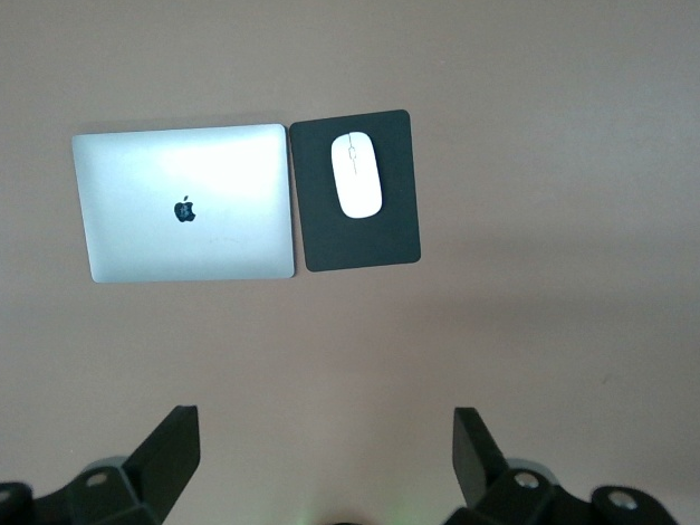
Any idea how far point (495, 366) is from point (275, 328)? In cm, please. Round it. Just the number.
33

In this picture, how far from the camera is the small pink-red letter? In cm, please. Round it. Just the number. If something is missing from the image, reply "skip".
skip

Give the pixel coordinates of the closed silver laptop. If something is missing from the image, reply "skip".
(182, 203)

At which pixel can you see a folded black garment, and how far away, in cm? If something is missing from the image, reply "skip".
skip

